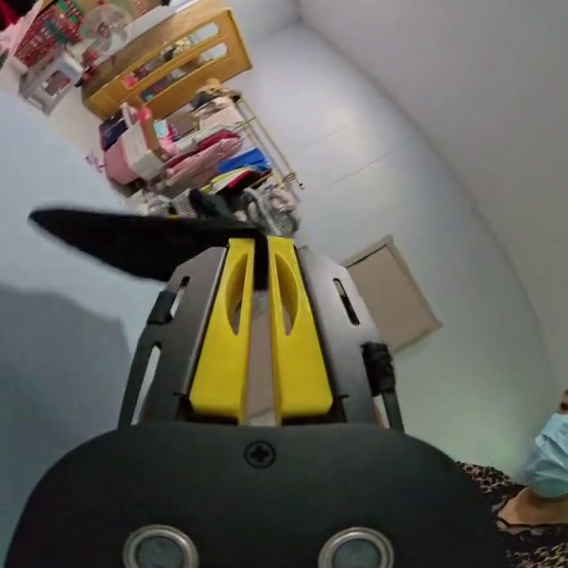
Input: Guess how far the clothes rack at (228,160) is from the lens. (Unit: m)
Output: 2.624 m.
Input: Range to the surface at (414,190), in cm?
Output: 288.7 cm.
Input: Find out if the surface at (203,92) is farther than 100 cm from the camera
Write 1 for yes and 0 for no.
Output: 1
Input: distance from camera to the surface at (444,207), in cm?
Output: 283.7 cm.
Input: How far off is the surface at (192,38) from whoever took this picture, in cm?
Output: 249.6 cm.
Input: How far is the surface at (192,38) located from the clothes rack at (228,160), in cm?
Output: 202.1 cm.
